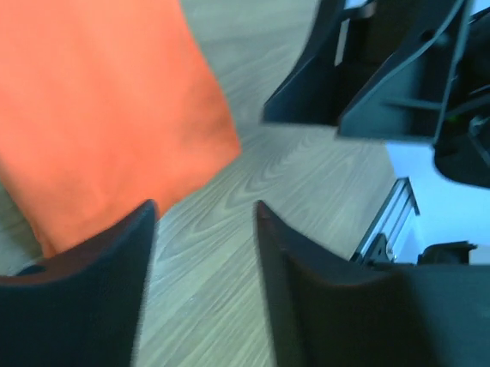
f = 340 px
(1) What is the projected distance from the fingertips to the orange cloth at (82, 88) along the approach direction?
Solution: 0.099 meters
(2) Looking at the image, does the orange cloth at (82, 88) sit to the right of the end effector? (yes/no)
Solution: No
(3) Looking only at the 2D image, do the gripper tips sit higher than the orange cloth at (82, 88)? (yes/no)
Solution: No
